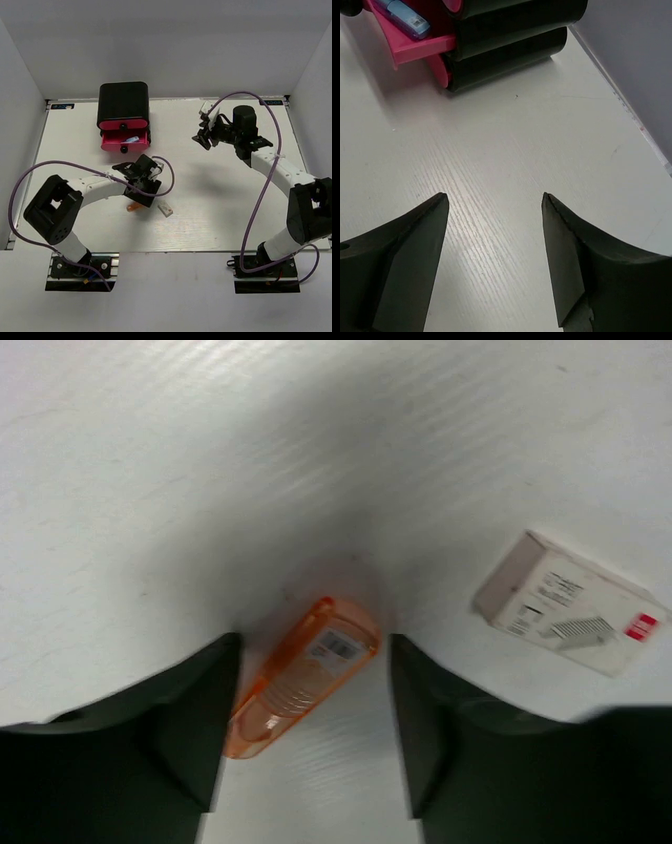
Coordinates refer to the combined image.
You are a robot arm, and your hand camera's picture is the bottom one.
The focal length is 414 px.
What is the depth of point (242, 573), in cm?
13.8
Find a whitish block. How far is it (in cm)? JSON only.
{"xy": [571, 602], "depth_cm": 12.7}
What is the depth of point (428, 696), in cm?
8.7
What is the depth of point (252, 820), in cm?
20.9
